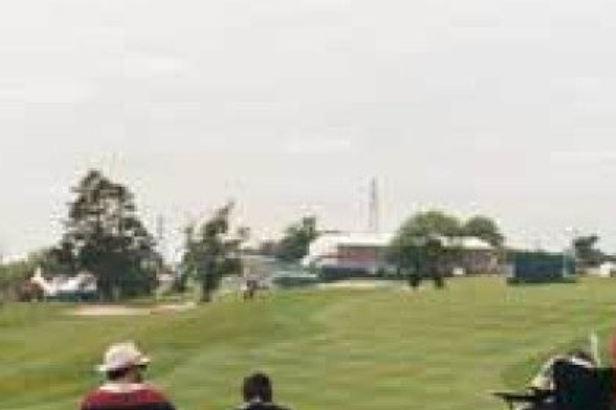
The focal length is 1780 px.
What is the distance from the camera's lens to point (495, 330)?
45.9 m

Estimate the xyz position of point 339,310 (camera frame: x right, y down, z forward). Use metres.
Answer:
(0.98, 3.29, 55.56)

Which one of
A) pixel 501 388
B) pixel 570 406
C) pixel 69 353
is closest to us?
pixel 570 406

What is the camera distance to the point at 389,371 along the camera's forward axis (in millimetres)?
36746

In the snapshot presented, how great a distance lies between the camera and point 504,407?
2894cm

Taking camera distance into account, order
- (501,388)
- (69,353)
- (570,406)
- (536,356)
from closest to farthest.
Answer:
(570,406), (501,388), (536,356), (69,353)

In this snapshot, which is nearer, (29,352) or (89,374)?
(89,374)

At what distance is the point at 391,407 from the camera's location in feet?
97.1

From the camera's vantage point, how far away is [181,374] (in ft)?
126

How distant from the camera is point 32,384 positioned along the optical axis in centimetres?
4034

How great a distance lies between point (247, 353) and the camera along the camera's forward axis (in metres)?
42.6

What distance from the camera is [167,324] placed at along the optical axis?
57.7 meters

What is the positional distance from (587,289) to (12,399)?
26752mm

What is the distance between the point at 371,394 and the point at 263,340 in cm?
1503

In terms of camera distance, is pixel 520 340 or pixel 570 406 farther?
pixel 520 340

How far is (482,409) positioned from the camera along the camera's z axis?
29.0 meters

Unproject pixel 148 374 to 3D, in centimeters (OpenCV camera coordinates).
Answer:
(-345, 366, 3818)

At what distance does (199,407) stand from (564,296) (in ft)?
84.5

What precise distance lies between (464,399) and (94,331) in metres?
38.3

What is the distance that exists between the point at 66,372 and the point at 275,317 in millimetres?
12501

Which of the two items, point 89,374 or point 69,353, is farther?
point 69,353

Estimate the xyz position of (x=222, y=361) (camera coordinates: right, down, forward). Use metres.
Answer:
(-1.98, 3.63, 41.10)

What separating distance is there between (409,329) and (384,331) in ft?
2.71
